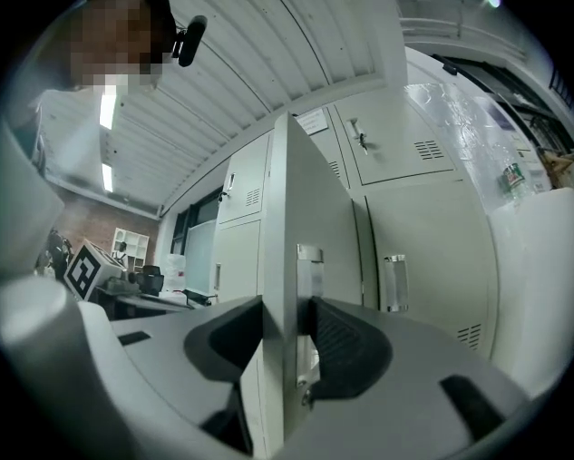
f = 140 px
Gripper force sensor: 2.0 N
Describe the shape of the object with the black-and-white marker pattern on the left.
It is box-shaped, with flat, square-looking faces.

Point (280, 327) nearer to the lens than point (378, 260)?
yes

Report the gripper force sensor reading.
2.0 N

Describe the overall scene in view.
A gripper with black fingers is at the edge of an open, pale cabinet door in an indoor room. More pale cabinets with vents and handles stand behind it, under a white ridged ceiling with bright strip lights. A cluttered work area is on the left, and part of a person with a blurred face is at the upper left.

